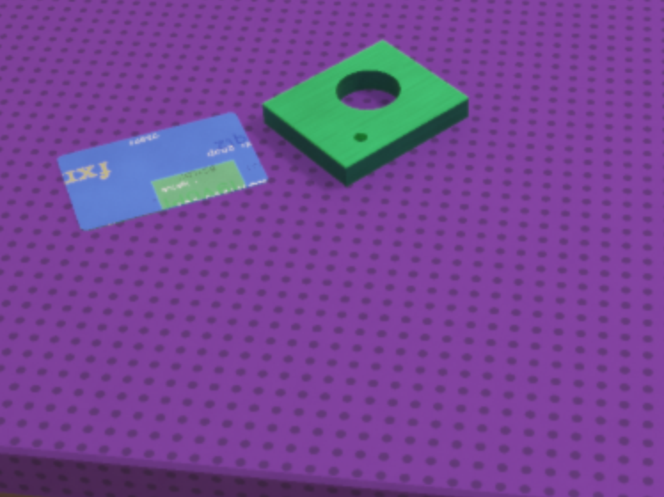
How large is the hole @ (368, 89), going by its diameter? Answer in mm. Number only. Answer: 31
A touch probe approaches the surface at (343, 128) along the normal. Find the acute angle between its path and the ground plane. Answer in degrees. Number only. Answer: 89
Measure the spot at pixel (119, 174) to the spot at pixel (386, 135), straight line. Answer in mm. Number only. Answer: 122
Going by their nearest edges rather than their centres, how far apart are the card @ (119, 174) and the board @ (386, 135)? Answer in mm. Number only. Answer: 10
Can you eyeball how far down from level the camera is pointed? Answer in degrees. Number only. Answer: 44
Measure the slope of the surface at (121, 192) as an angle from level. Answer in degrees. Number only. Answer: 0
